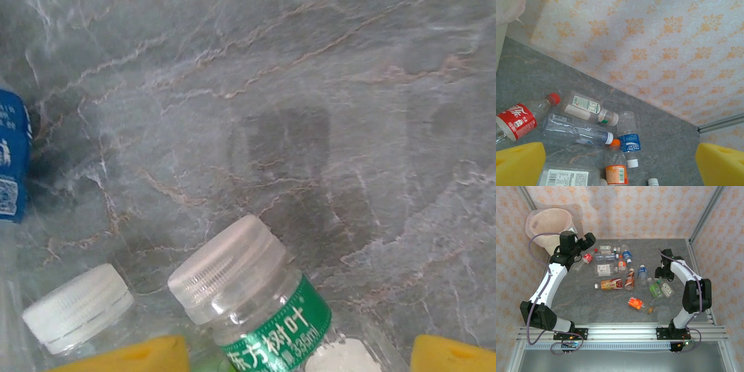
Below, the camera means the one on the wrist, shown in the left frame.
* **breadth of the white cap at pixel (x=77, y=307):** 2.0 cm
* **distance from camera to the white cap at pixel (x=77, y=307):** 11.9 cm
